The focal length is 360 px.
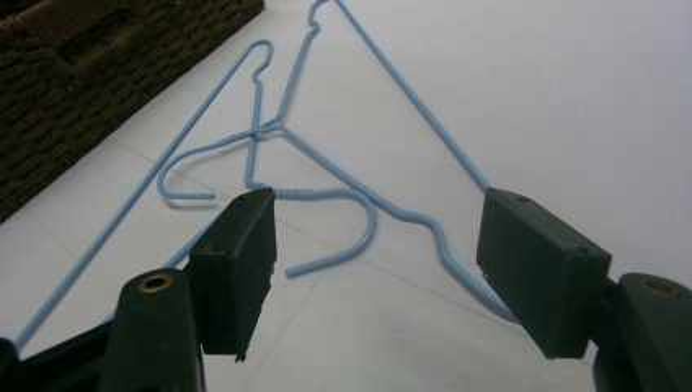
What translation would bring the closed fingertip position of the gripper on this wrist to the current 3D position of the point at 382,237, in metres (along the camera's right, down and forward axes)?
(0.011, 0.016, 0.079)

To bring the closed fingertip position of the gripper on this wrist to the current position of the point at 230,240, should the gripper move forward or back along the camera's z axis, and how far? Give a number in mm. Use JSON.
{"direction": "back", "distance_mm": 41}

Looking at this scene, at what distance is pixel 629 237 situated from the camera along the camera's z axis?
0.504ft

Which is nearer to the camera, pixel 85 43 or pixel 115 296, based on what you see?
pixel 115 296

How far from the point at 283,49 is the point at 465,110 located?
212mm

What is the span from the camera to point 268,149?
0.266 meters

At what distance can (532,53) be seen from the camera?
0.818ft

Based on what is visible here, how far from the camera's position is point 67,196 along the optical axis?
30.4 cm

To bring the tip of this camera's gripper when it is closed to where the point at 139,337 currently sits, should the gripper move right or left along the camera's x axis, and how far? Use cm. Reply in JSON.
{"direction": "left", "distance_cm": 4.0}

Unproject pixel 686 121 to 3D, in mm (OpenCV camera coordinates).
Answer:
(174, -38, 181)

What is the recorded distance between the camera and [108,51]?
325 mm

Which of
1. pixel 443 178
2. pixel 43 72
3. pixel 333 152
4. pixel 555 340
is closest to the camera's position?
pixel 555 340

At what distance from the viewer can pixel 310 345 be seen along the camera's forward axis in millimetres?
166

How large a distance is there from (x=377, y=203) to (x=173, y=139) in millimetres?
203

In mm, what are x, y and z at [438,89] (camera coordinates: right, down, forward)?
(67, -76, 254)

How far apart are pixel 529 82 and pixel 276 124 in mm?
181

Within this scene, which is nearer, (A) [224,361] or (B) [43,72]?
(A) [224,361]

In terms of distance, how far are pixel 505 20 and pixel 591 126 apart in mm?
134

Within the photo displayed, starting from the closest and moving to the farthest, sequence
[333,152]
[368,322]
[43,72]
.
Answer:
[368,322]
[333,152]
[43,72]

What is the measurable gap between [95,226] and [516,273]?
0.296 m

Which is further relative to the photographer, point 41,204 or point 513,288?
point 41,204

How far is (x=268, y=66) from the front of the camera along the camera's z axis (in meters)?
0.347

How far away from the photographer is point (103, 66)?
1.077 feet

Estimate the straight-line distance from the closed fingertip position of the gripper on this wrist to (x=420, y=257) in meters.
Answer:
0.075

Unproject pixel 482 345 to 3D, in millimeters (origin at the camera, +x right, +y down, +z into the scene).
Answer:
(56, 62, 145)

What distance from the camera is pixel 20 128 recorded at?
0.976 ft

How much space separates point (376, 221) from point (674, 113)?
0.167 m
